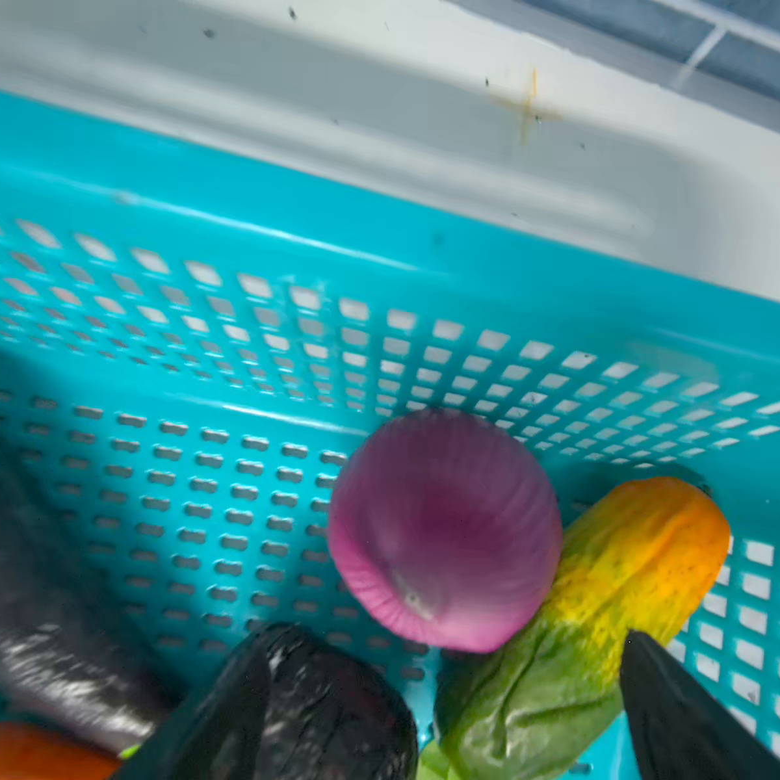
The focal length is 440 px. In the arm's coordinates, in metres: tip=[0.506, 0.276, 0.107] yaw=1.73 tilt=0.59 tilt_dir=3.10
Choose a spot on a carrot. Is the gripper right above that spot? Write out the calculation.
Carrot: pixel (5, 751)
Where the gripper would land: (420, 616)
Offset right in the image ~ -0.122 m
Offset up in the image ~ -0.040 m
Image right, in the arm's axes = (cos(yaw), sin(yaw)) = (cos(1.73), sin(1.73)) = (-0.159, 0.987)
Image up, in the arm's axes = (-sin(yaw), cos(yaw)) = (-0.987, -0.159)
Move = offset right * image right + offset up * image up = -0.122 * (-0.159, 0.987) + (-0.040) * (-0.987, -0.159) = (0.059, -0.114) m
New position = tip + move = (0.506, 0.276) + (0.059, -0.114) = (0.565, 0.162) m
Length of the move = sqrt(0.059**2 + (-0.114)**2) = 0.128 m
Lined up (within 0.02 m)? 0.128 >= 0.02, so no
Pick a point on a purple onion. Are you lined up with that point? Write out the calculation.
Purple onion: pixel (442, 515)
Where the gripper would land: (420, 616)
Offset right in the image ~ 0.005 m
Offset up in the image ~ 0.027 m
Image right, in the arm's axes = (cos(yaw), sin(yaw)) = (cos(1.73), sin(1.73)) = (-0.159, 0.987)
Image up, in the arm's axes = (-sin(yaw), cos(yaw)) = (-0.987, -0.159)
Move = offset right * image right + offset up * image up = 0.005 * (-0.159, 0.987) + 0.027 * (-0.987, -0.159) = (-0.027, 0.001) m
New position = tip + move = (0.506, 0.276) + (-0.027, 0.001) = (0.479, 0.277) m
Length of the move = sqrt((-0.027)**2 + 0.001**2) = 0.027 m
Lined up (within 0.02 m)? 0.027 >= 0.02, so no
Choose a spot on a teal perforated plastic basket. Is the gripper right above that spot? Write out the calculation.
Teal perforated plastic basket: pixel (187, 312)
Where the gripper would land: (420, 616)
Offset right in the image ~ -0.060 m
Offset up in the image ~ 0.074 m
Image right, in the arm's axes = (cos(yaw), sin(yaw)) = (cos(1.73), sin(1.73)) = (-0.159, 0.987)
Image up, in the arm's axes = (-sin(yaw), cos(yaw)) = (-0.987, -0.159)
Move = offset right * image right + offset up * image up = -0.060 * (-0.159, 0.987) + 0.074 * (-0.987, -0.159) = (-0.063, -0.071) m
New position = tip + move = (0.506, 0.276) + (-0.063, -0.071) = (0.443, 0.205) m
Length of the move = sqrt((-0.063)**2 + (-0.071)**2) = 0.095 m
Lined up (within 0.02 m)? 0.095 >= 0.02, so no
